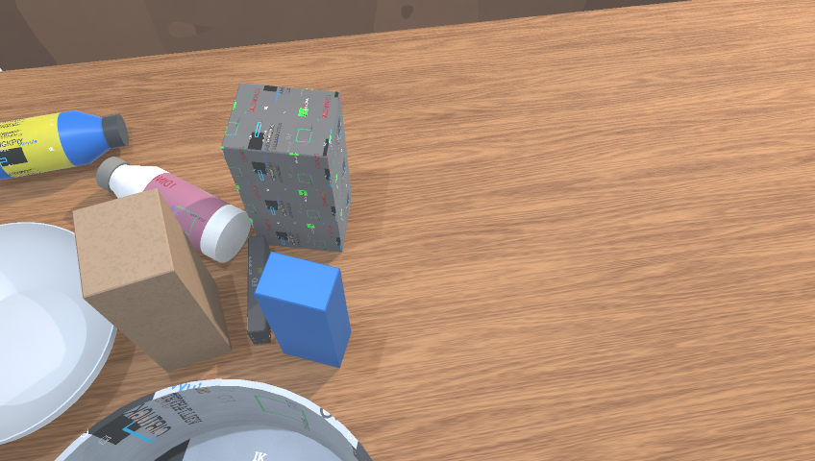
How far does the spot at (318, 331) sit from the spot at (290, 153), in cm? 12.3 cm
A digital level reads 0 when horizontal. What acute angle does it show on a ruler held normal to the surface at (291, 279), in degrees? 90°
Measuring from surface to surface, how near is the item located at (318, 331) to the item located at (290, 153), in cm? 6.4 cm
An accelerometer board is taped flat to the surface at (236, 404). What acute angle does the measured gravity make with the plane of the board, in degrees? 4°
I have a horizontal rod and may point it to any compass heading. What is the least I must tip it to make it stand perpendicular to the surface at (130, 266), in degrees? 90°
